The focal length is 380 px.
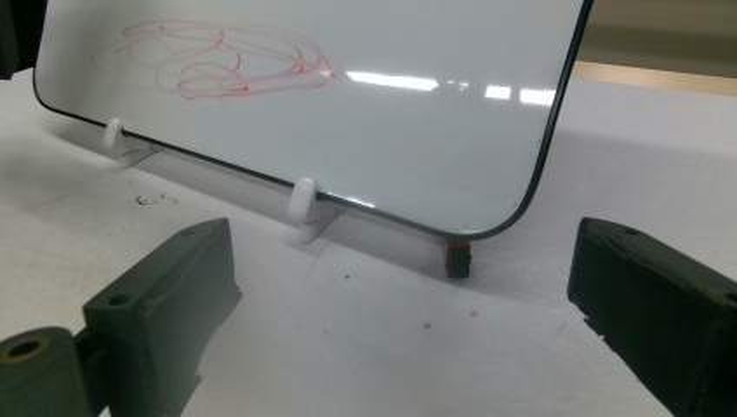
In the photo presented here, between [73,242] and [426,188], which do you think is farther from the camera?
[73,242]

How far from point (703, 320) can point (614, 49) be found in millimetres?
1569

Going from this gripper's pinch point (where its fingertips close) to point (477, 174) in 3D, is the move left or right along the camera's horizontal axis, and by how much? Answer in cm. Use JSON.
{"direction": "right", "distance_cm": 3.9}

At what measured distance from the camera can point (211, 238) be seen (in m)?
0.081

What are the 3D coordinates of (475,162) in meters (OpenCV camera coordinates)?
(0.048, -0.021, 0.166)

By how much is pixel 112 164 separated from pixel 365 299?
232mm

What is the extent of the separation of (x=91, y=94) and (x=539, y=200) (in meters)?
0.325

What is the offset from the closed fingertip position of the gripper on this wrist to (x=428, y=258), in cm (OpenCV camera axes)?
(2.3, 1.7, 8.4)

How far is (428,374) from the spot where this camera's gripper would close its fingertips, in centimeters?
7.1

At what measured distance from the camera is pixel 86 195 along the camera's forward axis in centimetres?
25.5

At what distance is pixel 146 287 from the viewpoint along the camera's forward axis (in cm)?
6.3

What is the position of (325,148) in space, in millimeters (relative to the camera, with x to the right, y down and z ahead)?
(-21, -31, 196)

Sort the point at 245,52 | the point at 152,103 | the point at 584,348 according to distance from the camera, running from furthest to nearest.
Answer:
1. the point at 152,103
2. the point at 245,52
3. the point at 584,348

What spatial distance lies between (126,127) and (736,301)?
31.4 centimetres

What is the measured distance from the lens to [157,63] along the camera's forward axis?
251 mm

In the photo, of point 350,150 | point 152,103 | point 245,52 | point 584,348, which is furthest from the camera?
point 152,103

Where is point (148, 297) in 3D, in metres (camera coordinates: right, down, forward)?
(-0.036, 0.015, 0.062)

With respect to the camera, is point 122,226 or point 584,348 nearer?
point 584,348

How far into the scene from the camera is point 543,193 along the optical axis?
0.228 meters

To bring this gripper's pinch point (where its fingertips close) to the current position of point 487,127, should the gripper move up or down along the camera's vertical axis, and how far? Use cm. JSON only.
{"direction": "up", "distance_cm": 4.4}

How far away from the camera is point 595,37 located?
4.230ft

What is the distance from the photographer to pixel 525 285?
18.0 centimetres

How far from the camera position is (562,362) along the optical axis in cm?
15.1

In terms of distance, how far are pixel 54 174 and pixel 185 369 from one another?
0.958ft

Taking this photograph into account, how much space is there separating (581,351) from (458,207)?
7.7cm

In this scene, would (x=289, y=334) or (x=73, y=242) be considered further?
(x=73, y=242)

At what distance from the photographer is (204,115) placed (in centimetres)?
23.2
